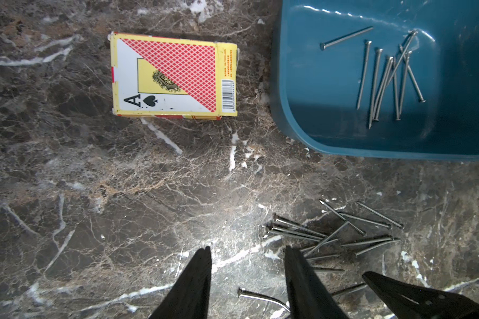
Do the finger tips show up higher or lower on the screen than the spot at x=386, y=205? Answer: lower
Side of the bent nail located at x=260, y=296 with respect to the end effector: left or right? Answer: right
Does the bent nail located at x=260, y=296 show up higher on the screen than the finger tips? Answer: no
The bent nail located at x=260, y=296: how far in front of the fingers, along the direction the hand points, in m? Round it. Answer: 0.05
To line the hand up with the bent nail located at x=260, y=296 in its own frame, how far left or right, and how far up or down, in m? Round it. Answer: 0.01 to the right, then 0.14 down
